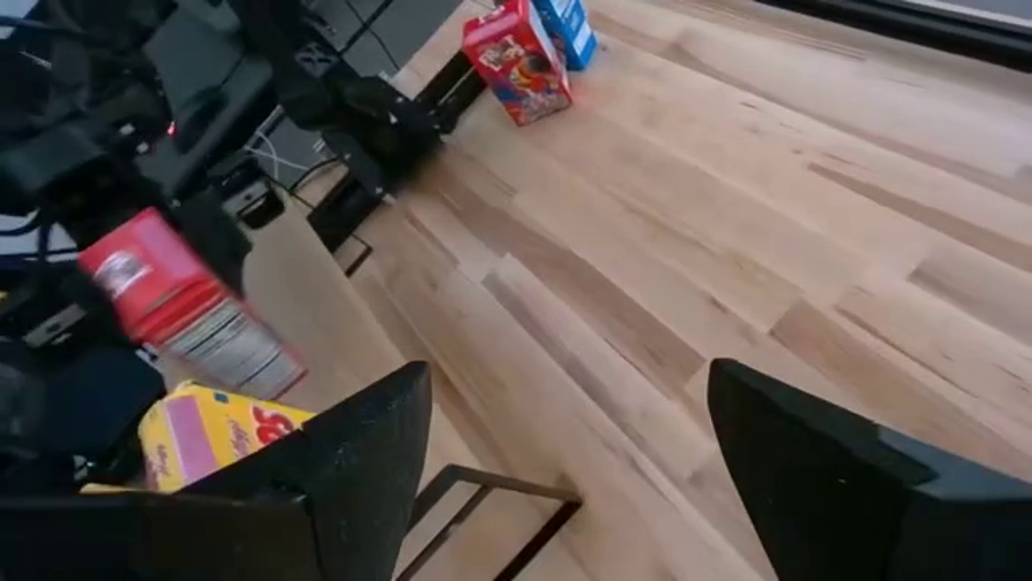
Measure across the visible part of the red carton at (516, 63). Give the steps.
Real size ≈ 8.0 cm
Edge pixels: (485, 81), (552, 45)
Size in the image = √((552 - 485)² + (81 - 45)²) = 76 px
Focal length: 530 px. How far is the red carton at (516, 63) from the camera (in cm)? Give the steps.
Distance = focal length × real size / size in the image = 530 × 8.0 / 76 = 55.8 cm
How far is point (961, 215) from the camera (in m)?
0.375
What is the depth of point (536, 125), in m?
0.616
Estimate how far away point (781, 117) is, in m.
0.474
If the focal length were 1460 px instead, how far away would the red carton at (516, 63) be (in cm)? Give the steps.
Distance = focal length × real size / size in the image = 1460 × 8.0 / 76 = 153.7 cm
